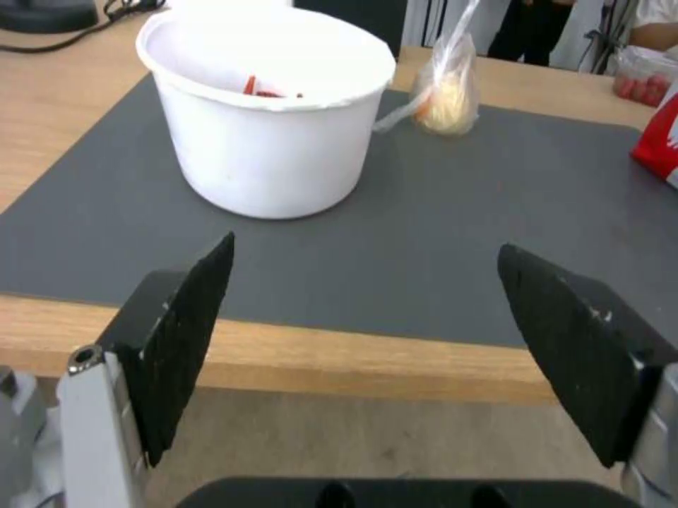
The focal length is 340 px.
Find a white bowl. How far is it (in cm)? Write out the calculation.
Position in the image: (265, 157)
Opposite edges: (164, 113), (376, 113)
Apparent span = 376 - 164 = 212 px
Actual span ~ 17.1 cm
Depth = focal length * actual span / apparent span = 340 * 17.1 / 212 = 27.4 cm
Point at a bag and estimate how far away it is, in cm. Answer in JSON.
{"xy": [443, 104], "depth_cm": 44.0}
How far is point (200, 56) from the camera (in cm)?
36.1
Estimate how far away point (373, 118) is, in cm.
30.1
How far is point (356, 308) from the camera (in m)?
0.25
